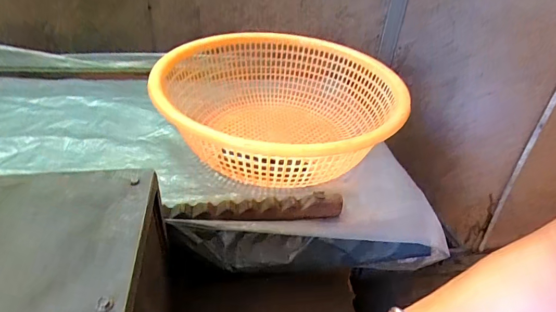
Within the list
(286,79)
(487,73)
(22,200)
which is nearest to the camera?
(22,200)

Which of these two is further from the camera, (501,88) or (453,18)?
(501,88)

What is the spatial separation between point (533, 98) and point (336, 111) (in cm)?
83.4

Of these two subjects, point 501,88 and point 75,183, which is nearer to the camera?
point 75,183

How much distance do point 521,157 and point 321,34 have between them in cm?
93.7

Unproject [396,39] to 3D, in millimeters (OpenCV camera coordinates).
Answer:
(333, -326, 978)

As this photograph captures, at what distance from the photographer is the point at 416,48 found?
988mm

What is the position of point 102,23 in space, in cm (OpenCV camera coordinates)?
(-42.1, -31.9, 83.6)

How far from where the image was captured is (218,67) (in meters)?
0.689

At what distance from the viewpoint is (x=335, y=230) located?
0.474 meters

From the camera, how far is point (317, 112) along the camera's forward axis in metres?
0.735

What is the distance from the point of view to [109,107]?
665 mm

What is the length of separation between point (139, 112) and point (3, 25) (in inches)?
14.16

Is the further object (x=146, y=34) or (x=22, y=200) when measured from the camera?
(x=146, y=34)

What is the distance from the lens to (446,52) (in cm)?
98.6

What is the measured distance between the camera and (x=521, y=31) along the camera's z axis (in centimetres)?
98.1

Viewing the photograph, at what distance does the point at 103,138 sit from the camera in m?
0.596

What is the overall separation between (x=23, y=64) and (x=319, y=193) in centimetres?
73.8

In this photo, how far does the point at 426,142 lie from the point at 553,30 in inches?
18.11

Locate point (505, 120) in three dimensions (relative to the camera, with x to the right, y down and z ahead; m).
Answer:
(0.762, -0.119, 1.168)

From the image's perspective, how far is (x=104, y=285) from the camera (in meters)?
0.271

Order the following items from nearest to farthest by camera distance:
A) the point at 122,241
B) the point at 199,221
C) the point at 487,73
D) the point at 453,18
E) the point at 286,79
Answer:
the point at 122,241
the point at 199,221
the point at 286,79
the point at 453,18
the point at 487,73

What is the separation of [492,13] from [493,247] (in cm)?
102.0
